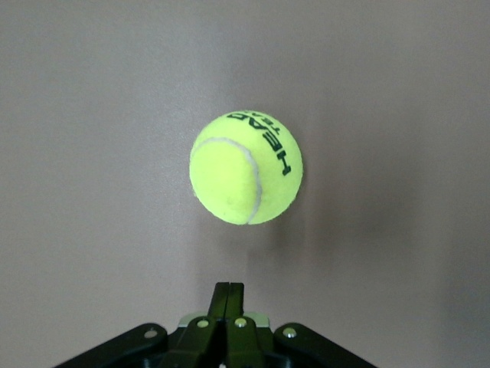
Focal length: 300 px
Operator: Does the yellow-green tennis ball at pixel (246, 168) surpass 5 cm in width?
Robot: Yes.
